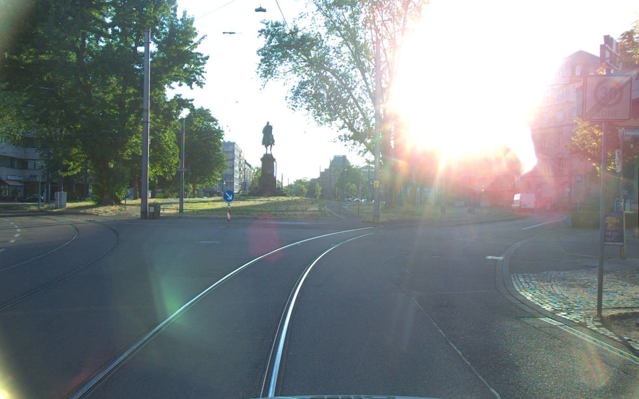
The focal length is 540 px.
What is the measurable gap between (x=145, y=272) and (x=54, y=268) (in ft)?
7.14

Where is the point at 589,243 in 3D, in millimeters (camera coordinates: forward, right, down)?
(19609, 9681, 1652)

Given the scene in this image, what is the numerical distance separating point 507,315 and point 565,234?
64.7 feet

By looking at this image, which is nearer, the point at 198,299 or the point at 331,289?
the point at 198,299

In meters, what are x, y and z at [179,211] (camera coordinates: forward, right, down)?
(42.96, -11.63, 1.20)

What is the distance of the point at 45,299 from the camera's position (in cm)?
789

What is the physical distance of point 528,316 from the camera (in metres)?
7.52

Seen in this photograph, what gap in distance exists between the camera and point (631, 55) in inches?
500

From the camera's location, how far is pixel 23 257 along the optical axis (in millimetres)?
13276

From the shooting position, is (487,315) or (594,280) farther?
(594,280)

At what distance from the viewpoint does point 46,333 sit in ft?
19.2

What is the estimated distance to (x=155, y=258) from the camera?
13.0m

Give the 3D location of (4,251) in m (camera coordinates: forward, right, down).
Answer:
(14.75, -8.78, 1.45)

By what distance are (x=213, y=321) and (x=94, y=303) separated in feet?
6.55

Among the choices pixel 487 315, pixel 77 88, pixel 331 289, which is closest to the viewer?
pixel 487 315

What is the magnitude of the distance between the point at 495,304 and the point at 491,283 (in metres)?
2.19

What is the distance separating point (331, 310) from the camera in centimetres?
738

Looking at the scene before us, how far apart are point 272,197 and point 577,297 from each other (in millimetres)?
65711

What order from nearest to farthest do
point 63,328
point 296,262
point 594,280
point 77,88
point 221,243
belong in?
point 63,328 < point 594,280 < point 296,262 < point 221,243 < point 77,88

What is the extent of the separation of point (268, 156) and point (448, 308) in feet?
236

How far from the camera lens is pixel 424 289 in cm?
938

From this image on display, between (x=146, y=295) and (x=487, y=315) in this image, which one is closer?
(x=487, y=315)

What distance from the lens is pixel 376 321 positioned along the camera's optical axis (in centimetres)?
681
